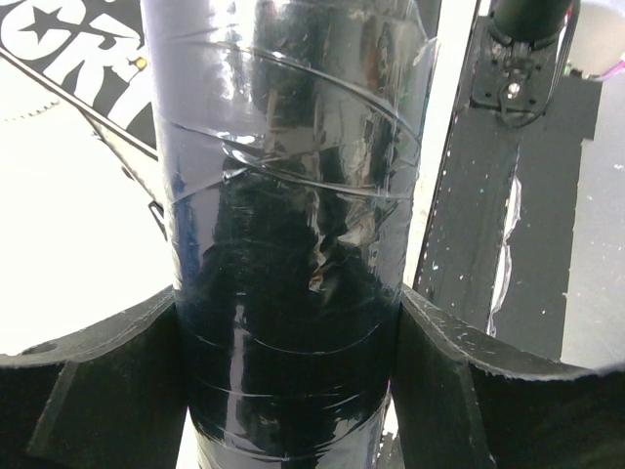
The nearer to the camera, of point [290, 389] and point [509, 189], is point [290, 389].
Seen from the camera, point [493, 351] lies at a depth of 78 millimeters.
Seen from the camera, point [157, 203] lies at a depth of 383 millimeters.
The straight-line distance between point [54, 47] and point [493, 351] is 556 millimeters.
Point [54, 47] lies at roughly 444 millimeters from the camera.
